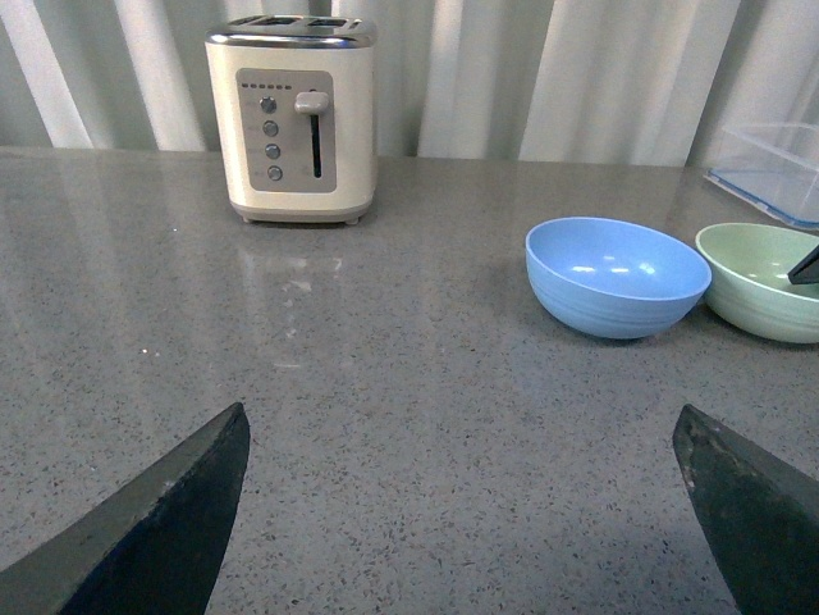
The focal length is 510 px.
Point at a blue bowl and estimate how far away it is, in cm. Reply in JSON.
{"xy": [617, 273], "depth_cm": 44.1}
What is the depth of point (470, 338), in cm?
38.2
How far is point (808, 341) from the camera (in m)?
0.370
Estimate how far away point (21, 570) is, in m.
0.060
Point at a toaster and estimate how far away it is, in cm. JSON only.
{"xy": [296, 115], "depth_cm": 46.2}
